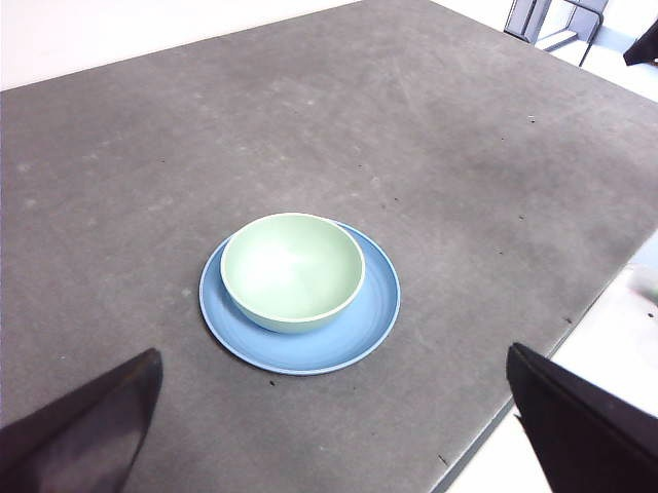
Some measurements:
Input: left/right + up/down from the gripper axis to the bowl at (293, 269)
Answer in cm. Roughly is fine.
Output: 5 centimeters to the left, then 13 centimeters down
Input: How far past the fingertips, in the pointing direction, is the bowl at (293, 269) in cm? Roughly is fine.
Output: approx. 36 centimeters
